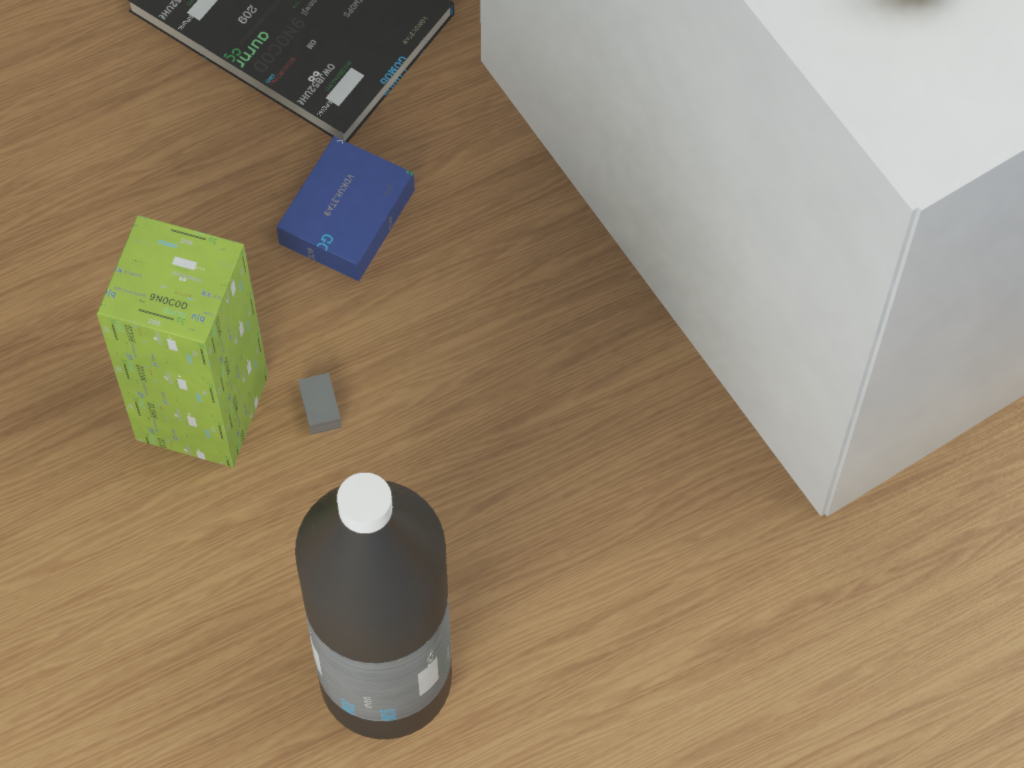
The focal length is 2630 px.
<question>which is deeper the box @ (346, 208) or the bottle @ (377, 605)</question>
<answer>box</answer>
<question>Tell me how far into the scene the block @ (319, 403) sits, measured from the camera. Report lengths in meters. Digits only.</question>
<answer>1.81</answer>
<question>How far does the spot at pixel (648, 203) lie from the point of view of this shot? Report lengths in meters. Digits only.</question>
<answer>1.77</answer>
<question>Determine the distance from the bottle @ (377, 605) to the block @ (319, 403). Report lengths in meters. Digits only.</question>
<answer>0.33</answer>
<question>Tell me the distance between the spot at pixel (354, 62) and the box @ (346, 208). Report lengths in meters. Digits only.</question>
<answer>0.13</answer>
<question>Would the spot at pixel (354, 62) be farther from the viewpoint than the spot at pixel (822, 3)? Yes or no?</question>
<answer>Yes.</answer>
<question>Give the depth of the spot at pixel (599, 110) relative to the camera. Report lengths in meters. Digits only.</question>
<answer>1.76</answer>
<question>what depth is the spot at pixel (707, 317) at
Report lengths in meters. Digits only.</question>
<answer>1.79</answer>
